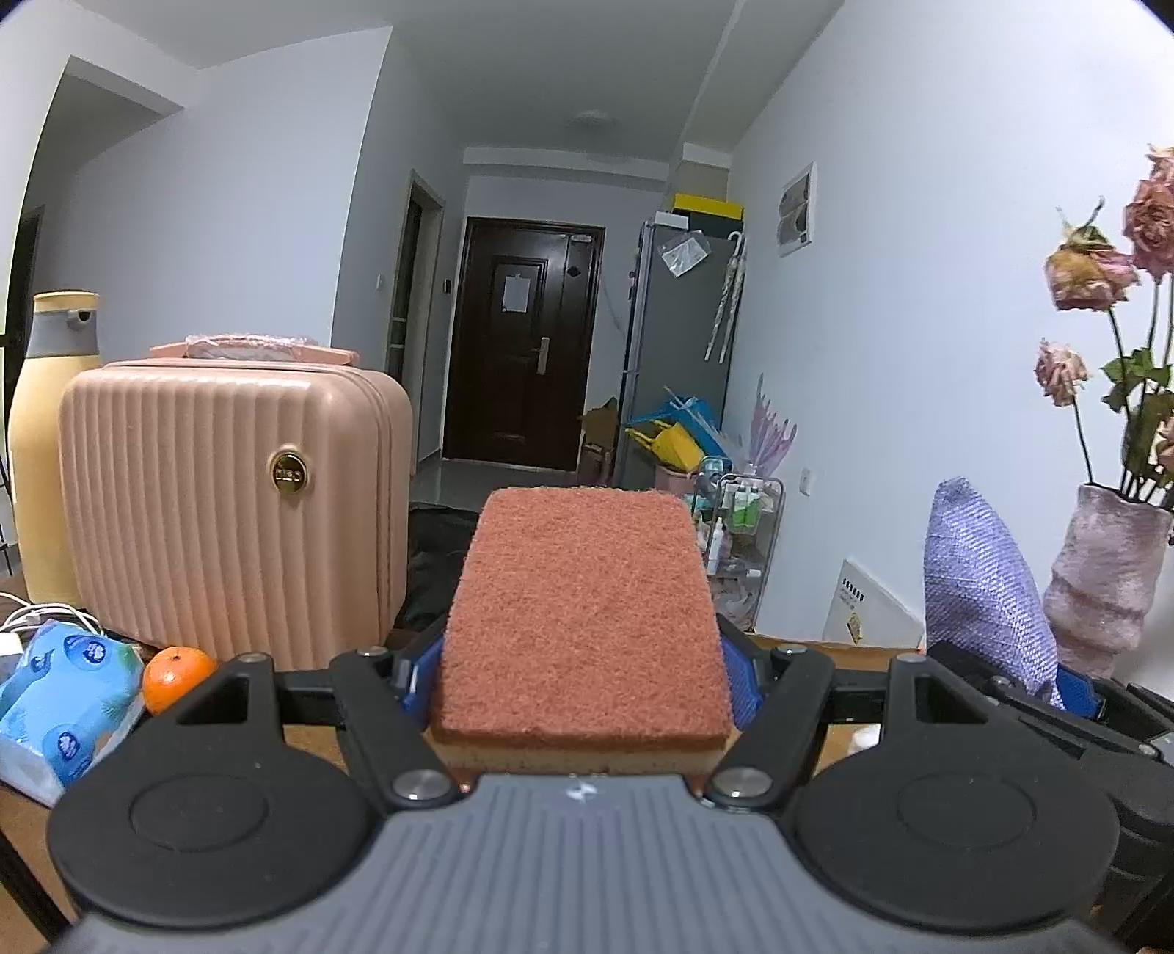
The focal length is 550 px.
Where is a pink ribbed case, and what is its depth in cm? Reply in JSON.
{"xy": [227, 514], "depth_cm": 31.6}
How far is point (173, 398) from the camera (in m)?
0.295
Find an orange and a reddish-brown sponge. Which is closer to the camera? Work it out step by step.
Orange: pixel (176, 675), depth ≈ 27.7 cm
Reddish-brown sponge: pixel (583, 609), depth ≈ 13.3 cm
Comparison: 13.3 < 27.7
Closer to the camera: reddish-brown sponge
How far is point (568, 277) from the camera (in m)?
4.452
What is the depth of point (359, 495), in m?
0.336
